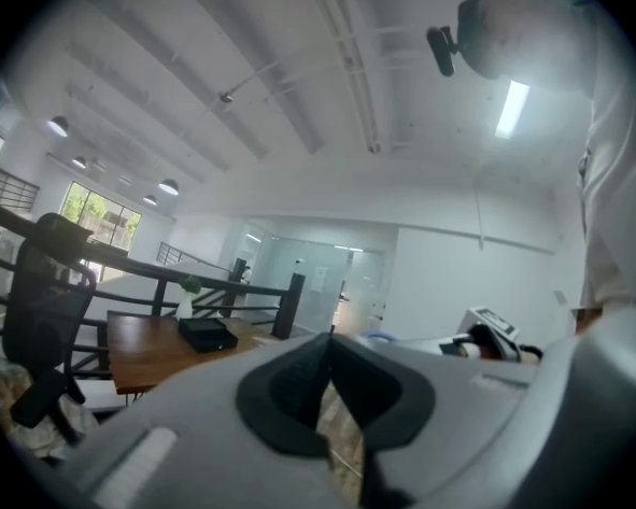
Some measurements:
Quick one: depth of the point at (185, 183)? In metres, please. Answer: 4.495
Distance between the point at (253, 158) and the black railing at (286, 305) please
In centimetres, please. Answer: 359.2
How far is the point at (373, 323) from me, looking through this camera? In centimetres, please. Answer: 289.6
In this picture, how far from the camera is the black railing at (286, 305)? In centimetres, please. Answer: 216.3
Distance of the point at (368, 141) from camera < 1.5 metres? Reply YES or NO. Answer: NO
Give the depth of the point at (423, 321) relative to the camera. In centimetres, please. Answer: 158.3
